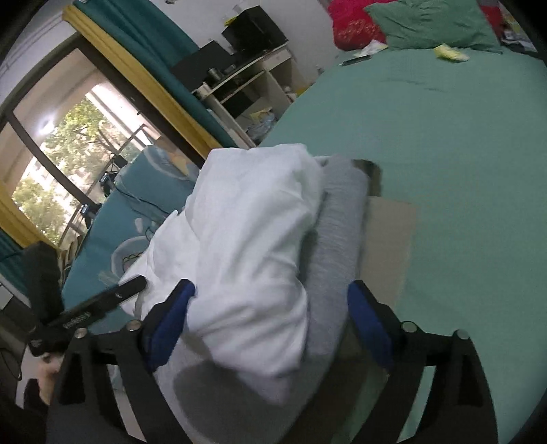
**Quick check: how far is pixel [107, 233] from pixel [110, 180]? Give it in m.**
0.41

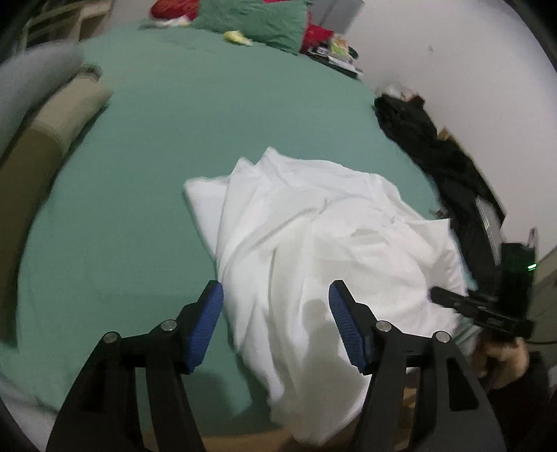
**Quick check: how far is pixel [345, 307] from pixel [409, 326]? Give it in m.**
0.14

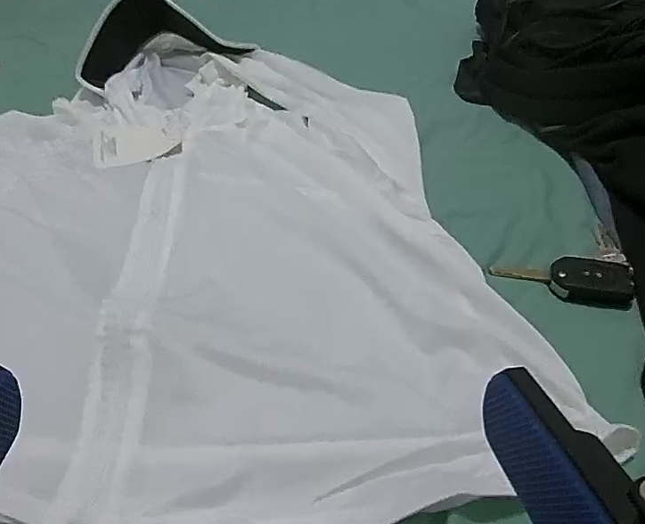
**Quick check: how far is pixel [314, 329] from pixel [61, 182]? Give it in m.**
0.28

